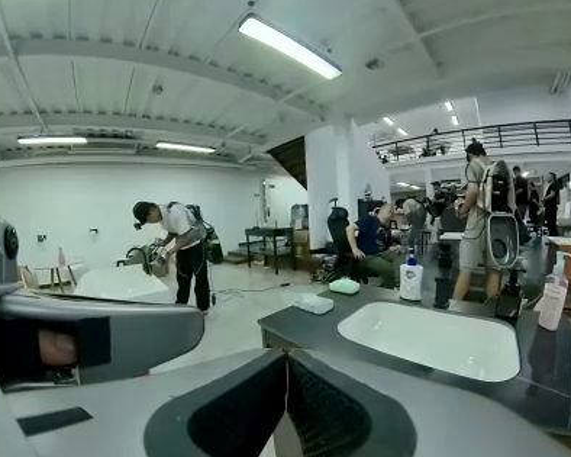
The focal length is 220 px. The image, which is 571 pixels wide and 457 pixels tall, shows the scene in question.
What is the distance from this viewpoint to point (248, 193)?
235.78 inches

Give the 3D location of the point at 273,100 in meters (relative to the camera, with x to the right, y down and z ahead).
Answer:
(-0.173, -1.773, 2.827)

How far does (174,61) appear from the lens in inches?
74.79

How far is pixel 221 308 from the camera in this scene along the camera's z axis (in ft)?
8.111

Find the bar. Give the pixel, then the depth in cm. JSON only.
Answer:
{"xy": [344, 287], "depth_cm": 77.9}

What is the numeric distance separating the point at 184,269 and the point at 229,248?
3462 mm

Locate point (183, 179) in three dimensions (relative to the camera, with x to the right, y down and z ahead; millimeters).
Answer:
(-2434, -1195, 4930)

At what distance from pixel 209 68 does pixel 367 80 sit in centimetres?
203.4

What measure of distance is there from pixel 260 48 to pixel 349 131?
1844mm

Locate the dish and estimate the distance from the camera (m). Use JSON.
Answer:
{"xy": [313, 303], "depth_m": 0.631}

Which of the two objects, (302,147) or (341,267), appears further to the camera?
(302,147)

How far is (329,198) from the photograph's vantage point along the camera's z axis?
400.4cm

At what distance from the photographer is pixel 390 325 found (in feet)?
1.964

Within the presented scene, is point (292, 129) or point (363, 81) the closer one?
point (363, 81)

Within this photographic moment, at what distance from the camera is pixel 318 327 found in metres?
0.537

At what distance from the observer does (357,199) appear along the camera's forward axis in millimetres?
3385

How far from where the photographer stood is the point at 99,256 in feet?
12.569

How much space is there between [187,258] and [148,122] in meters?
2.660
